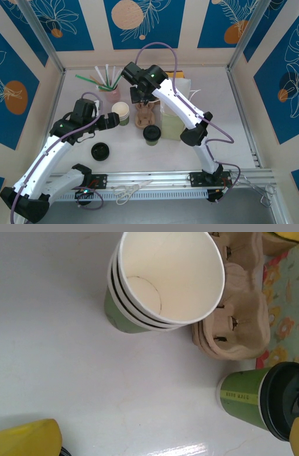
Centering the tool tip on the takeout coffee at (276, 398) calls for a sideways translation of 10.7cm right.
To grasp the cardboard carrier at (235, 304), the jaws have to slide right.
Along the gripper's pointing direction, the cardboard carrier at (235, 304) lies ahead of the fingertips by 25.8cm.
